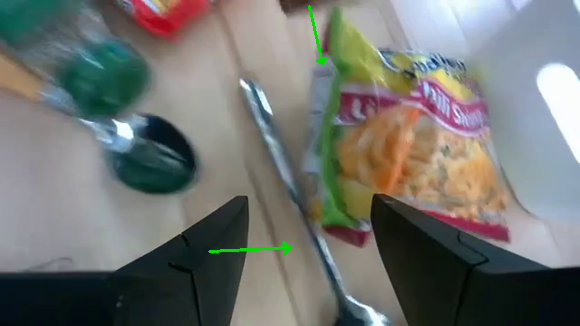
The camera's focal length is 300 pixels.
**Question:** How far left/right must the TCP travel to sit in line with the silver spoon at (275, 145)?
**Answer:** The left/right displacement of the silver spoon at (275, 145) relative to the tool tip is 1.9 centimetres to the left.

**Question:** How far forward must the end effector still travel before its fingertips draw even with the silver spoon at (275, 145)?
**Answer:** The silver spoon at (275, 145) lies ahead of the gripper tips, along the gripper axis, by 7.5 centimetres.

